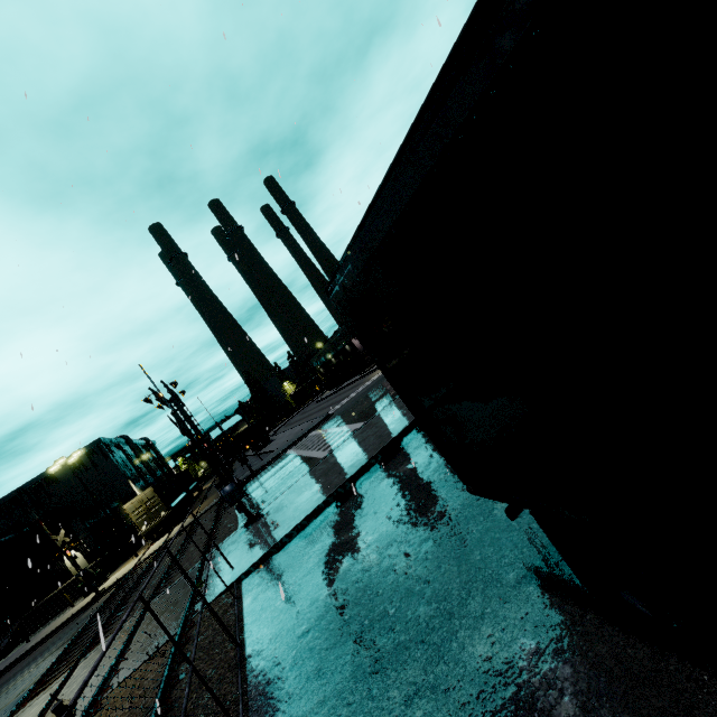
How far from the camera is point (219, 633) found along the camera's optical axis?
6980 mm

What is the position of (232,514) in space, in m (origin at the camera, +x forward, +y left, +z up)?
(19.31, 6.79, -8.42)

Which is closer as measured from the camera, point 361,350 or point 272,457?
point 272,457

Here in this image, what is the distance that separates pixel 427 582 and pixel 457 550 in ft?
2.04

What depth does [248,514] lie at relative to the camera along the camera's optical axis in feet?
44.7

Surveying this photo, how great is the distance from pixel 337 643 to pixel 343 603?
2.80 feet

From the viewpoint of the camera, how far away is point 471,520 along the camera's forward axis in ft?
18.8

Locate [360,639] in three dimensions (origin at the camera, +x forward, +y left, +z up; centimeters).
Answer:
(483, -2, -378)

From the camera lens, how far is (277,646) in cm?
549

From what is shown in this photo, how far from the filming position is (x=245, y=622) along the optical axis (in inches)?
272

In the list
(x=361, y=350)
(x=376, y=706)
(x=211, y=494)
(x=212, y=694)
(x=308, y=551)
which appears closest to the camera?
(x=376, y=706)

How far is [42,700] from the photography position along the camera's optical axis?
1052 centimetres

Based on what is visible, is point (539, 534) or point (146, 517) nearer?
point (539, 534)

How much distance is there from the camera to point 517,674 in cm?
326

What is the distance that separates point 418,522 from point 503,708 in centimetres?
363

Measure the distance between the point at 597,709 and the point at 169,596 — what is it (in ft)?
42.7

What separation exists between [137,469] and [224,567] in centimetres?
6513

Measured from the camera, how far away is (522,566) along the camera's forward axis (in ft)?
14.1

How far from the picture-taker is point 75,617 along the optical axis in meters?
23.0

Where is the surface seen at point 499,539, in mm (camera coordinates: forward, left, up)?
(4949, -1941, -2498)

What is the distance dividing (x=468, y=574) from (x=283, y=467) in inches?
763

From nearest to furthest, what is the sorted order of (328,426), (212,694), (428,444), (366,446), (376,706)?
(376,706) < (212,694) < (428,444) < (366,446) < (328,426)

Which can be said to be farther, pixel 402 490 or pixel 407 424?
pixel 407 424
